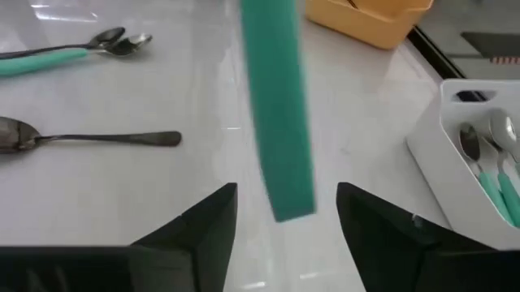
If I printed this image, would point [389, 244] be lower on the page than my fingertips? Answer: Yes
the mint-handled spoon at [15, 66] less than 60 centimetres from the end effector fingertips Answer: Yes
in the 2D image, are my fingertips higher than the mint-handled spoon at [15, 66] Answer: No
